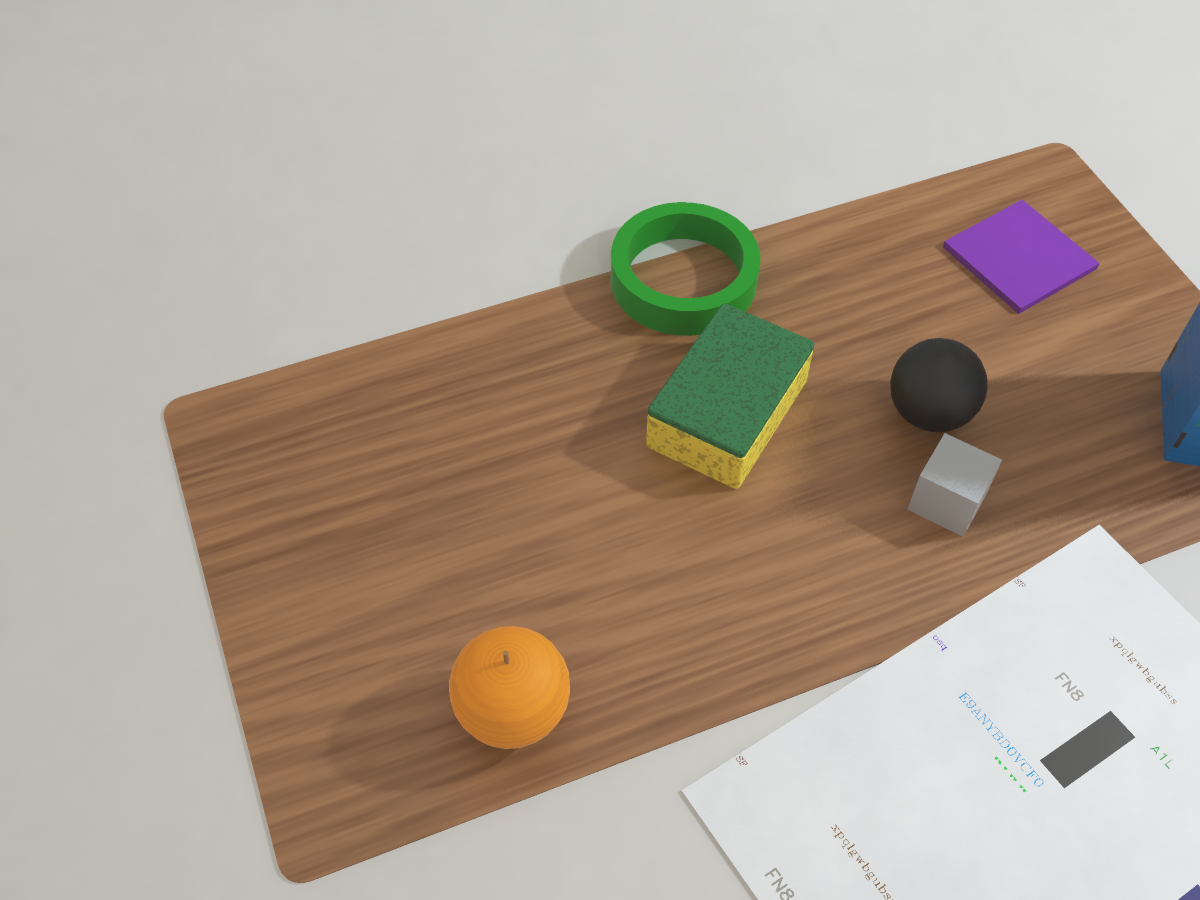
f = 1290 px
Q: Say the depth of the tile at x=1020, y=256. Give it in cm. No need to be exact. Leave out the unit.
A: 87
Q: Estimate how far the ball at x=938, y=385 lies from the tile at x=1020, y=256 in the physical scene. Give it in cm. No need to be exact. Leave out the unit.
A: 18
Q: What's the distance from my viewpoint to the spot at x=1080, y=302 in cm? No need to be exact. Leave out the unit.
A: 85
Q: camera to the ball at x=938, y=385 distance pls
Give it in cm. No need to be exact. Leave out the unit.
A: 75
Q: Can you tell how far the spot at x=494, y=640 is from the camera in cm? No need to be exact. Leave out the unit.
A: 65
